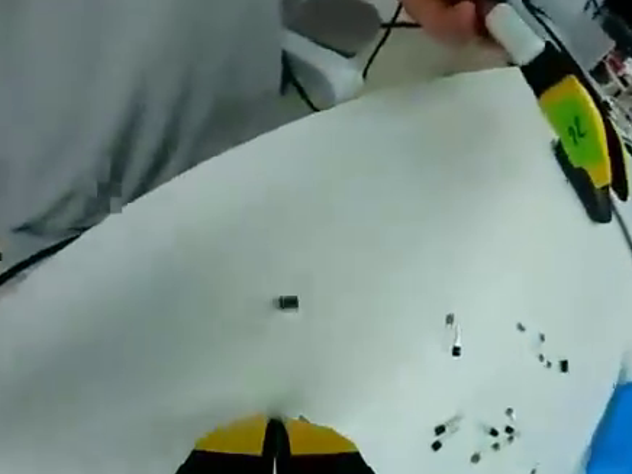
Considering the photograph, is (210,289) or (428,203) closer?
(210,289)

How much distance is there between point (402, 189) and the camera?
172 millimetres

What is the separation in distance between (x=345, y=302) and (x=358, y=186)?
65 millimetres

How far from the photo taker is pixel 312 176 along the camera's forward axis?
0.538 ft

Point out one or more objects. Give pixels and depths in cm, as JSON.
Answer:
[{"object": "white table", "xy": [167, 273], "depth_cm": 12.8}]

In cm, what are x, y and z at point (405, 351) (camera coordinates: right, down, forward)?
(4.4, 5.3, 13.4)

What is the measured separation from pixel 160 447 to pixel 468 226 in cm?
20.1

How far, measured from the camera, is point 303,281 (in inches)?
5.46

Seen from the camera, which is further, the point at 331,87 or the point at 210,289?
the point at 331,87

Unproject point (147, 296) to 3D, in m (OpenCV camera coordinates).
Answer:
(-0.076, 0.026, 0.122)

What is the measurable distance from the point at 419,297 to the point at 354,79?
296 millimetres

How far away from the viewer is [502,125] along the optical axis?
0.769 feet

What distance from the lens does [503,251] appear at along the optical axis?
0.562 feet

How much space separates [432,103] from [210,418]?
0.256m

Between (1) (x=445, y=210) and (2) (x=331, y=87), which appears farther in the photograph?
(2) (x=331, y=87)

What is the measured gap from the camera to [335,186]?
16.4 cm

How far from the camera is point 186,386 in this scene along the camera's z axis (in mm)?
109

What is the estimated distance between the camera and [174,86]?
161 millimetres
